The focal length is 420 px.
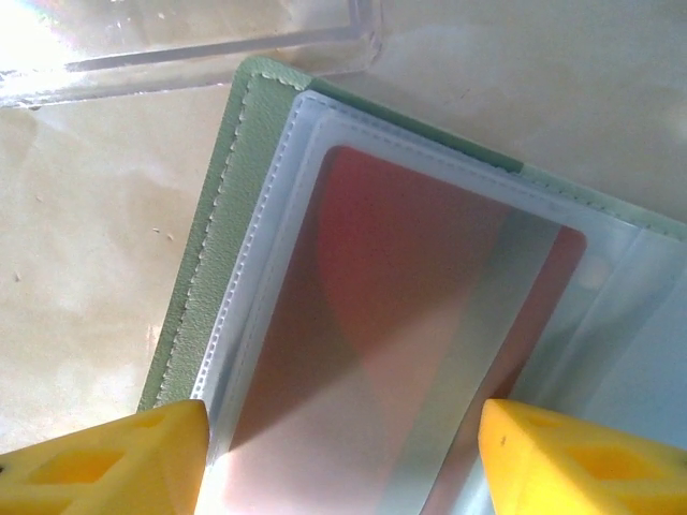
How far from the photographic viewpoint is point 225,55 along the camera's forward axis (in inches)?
3.38

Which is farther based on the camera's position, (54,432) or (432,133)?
(54,432)

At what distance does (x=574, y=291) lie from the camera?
3.44 inches

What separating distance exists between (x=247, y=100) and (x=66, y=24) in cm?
4.2

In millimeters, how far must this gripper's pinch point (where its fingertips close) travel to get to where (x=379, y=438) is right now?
10

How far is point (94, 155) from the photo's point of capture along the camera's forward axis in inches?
3.72

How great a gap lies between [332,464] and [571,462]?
55 mm

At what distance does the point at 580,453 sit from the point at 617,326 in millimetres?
32

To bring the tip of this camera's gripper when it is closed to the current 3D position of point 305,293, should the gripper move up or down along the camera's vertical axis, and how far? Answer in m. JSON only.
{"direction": "up", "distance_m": 0.029}

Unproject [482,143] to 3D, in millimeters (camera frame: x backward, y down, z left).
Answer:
(-86, -24, -28)

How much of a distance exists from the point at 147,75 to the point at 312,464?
0.311 ft

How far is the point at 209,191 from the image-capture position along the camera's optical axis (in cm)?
9.0

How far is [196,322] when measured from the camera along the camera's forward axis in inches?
3.85

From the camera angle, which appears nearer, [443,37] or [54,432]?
[443,37]

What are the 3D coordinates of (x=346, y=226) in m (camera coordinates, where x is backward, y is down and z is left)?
(-0.085, -0.007, 0.000)

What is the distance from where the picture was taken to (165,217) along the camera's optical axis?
96 mm

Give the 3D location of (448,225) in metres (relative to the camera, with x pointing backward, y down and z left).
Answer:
(-0.083, -0.007, -0.021)

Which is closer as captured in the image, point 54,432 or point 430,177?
point 430,177

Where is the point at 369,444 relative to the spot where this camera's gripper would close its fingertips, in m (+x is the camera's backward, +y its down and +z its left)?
(-0.004, 0.007, -0.005)

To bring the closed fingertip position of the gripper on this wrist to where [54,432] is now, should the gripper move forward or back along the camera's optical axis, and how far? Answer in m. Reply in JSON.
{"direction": "forward", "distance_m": 0.018}

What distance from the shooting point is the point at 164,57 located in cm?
8.7

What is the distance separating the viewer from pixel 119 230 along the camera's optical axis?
0.320 ft

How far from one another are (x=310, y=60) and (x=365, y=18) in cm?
1.3

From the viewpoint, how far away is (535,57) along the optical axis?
8.2 centimetres

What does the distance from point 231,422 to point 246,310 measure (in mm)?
28
